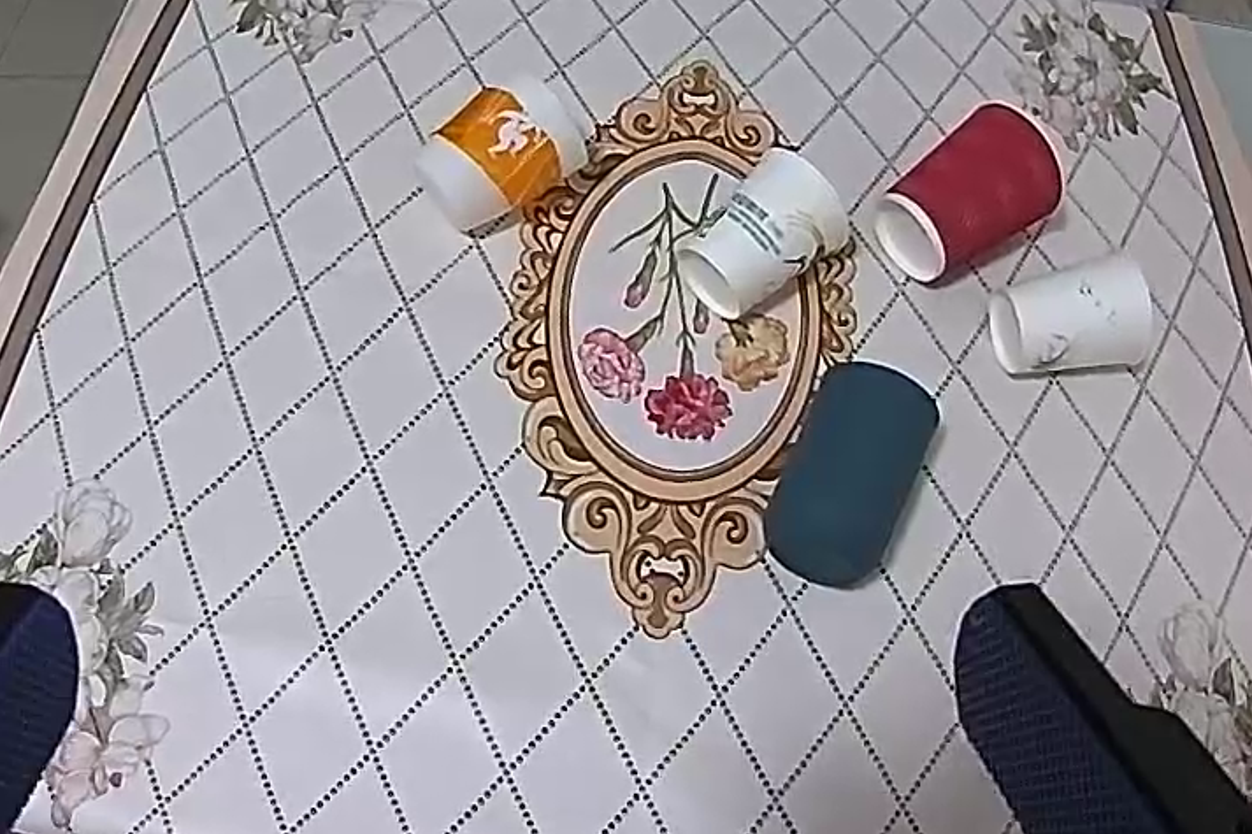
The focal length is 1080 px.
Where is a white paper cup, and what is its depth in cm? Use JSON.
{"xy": [778, 225], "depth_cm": 60.2}
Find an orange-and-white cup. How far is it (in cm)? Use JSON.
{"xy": [504, 146], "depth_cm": 63.0}
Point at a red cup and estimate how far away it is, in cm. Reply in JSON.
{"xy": [992, 178], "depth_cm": 60.9}
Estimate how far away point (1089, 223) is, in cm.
67.0
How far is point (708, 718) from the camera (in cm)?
50.0
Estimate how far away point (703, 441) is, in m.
0.590
